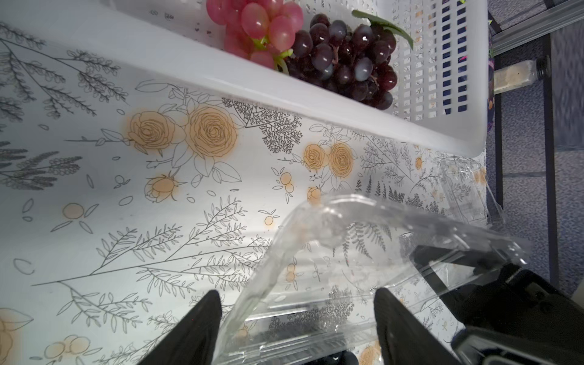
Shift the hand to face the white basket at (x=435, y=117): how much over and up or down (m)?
0.164m right and 0.042m up
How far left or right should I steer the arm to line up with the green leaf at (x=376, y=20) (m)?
0.079m right
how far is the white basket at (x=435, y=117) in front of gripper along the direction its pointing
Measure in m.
around 0.184m
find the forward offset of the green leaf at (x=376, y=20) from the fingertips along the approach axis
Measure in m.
around 0.183m
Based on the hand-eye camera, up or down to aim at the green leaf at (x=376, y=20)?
up
